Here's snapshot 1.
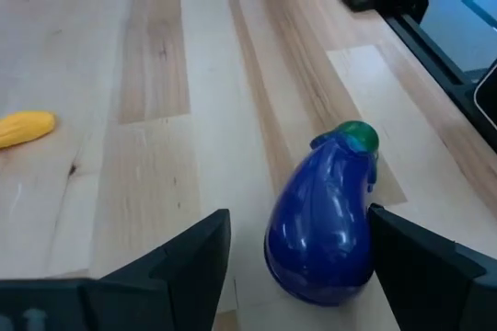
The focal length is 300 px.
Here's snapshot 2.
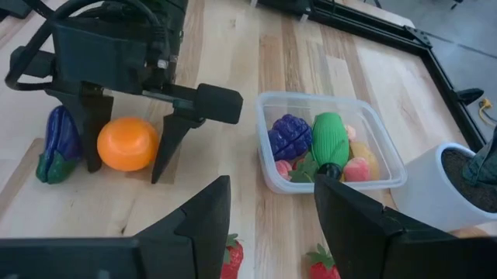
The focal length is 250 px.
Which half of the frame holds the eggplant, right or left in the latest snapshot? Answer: left
